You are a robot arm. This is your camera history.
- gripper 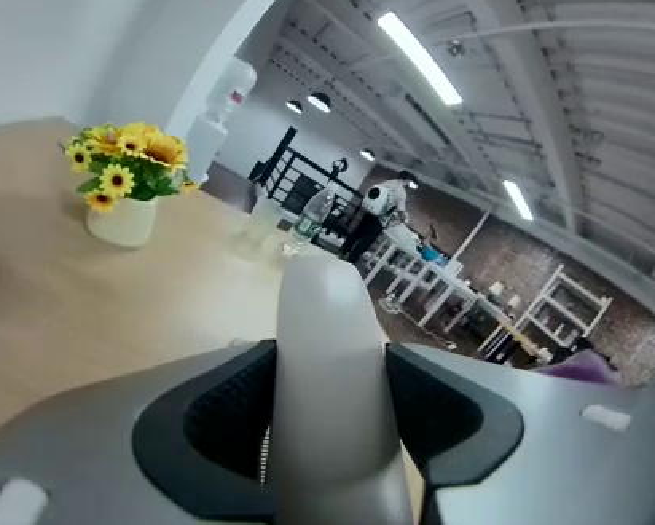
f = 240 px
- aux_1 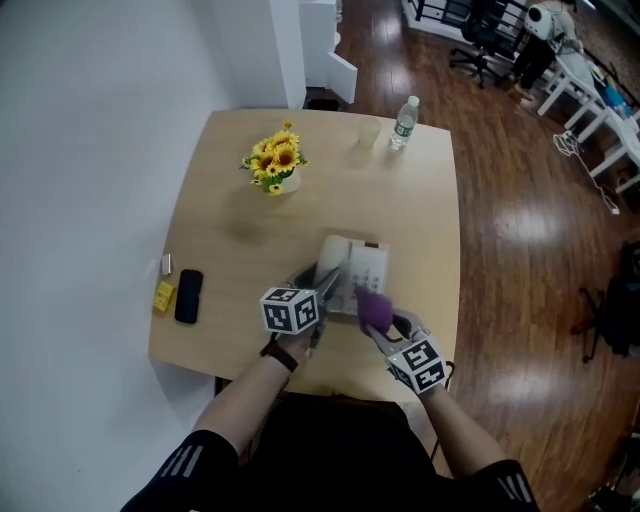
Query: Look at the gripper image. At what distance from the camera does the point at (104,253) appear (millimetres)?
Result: 266 millimetres.
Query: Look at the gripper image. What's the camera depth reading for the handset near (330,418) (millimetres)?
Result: 82 millimetres.
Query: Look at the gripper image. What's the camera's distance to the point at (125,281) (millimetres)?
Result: 262 millimetres.
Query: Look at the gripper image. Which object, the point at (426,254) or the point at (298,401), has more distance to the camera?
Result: The point at (426,254).
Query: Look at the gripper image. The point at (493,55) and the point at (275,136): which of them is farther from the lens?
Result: The point at (275,136).
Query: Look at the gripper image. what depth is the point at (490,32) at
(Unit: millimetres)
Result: 1112 millimetres.
